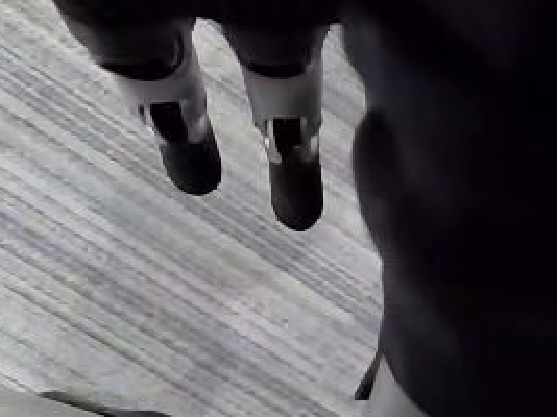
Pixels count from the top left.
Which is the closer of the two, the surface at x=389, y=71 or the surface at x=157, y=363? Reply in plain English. the surface at x=389, y=71
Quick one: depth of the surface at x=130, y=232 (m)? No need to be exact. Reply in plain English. The camera is 0.60 m from the surface at x=130, y=232.
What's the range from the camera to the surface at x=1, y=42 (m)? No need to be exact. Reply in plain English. The depth is 0.63 m.
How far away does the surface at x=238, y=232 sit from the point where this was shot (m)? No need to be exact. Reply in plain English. That's 0.61 m.
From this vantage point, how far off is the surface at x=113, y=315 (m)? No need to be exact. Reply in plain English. 0.58 m, roughly.
